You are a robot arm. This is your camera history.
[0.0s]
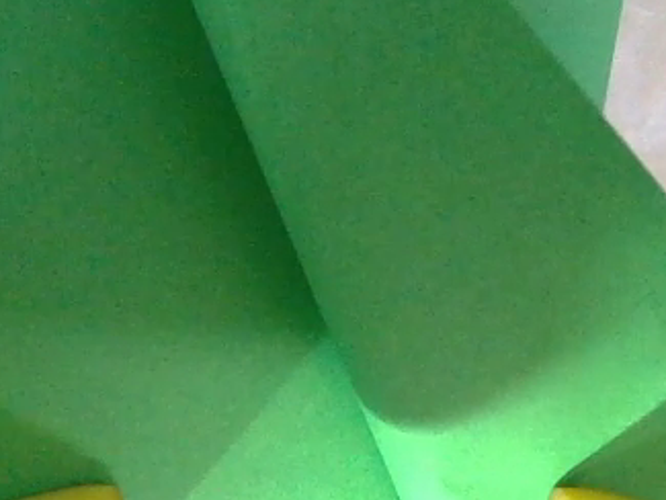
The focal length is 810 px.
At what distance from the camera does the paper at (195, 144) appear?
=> Measured from the camera, the paper at (195, 144) is 8.2 centimetres away.
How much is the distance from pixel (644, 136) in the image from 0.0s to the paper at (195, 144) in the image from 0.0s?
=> The 3D distance between pixel (644, 136) in the image from 0.0s and the paper at (195, 144) in the image from 0.0s comes to 8.0 centimetres.
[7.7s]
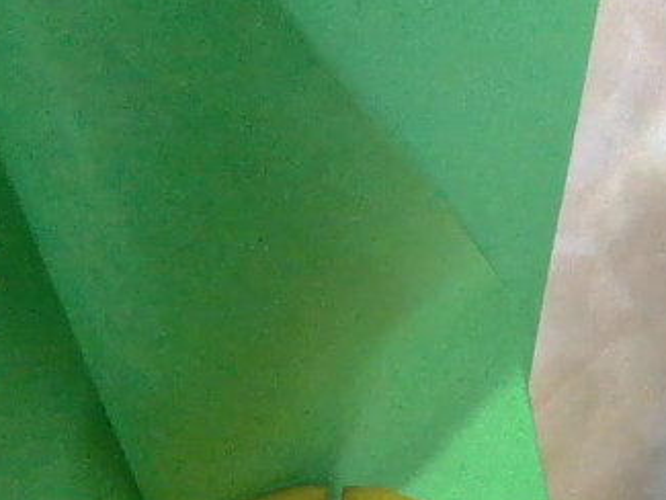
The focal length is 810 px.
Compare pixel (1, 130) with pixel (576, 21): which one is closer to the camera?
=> Between pixel (1, 130) and pixel (576, 21), the one that comes first in depth is pixel (1, 130).
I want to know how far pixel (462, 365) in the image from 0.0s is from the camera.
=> The image puts pixel (462, 365) in the image from 0.0s at a depth of 8.9 centimetres.
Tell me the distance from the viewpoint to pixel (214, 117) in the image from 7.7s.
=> Relative to the camera, pixel (214, 117) in the image from 7.7s sits at a depth of 7.4 centimetres.
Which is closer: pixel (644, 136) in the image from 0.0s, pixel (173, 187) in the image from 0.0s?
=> Of pixel (173, 187) in the image from 0.0s and pixel (644, 136) in the image from 0.0s, the one nearer the lens is pixel (173, 187) in the image from 0.0s.
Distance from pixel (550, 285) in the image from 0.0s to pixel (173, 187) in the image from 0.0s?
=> The actual distance between pixel (173, 187) in the image from 0.0s and pixel (550, 285) in the image from 0.0s is close to 4.0 centimetres.
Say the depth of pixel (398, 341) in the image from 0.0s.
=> Pixel (398, 341) in the image from 0.0s has a depth from the camera of 9.0 centimetres.
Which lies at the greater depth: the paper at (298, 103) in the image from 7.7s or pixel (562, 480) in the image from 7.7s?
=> Of the two, the paper at (298, 103) in the image from 7.7s and pixel (562, 480) in the image from 7.7s, the farther is pixel (562, 480) in the image from 7.7s.
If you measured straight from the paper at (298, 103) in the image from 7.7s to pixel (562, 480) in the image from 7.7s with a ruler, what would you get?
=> The paper at (298, 103) in the image from 7.7s and pixel (562, 480) in the image from 7.7s are 8.8 centimetres apart.
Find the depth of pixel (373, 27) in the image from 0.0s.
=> The scene depth at pixel (373, 27) in the image from 0.0s is 7.6 centimetres.
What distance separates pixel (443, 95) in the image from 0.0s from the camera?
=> Pixel (443, 95) in the image from 0.0s appears at a camera distance of 7.8 centimetres.
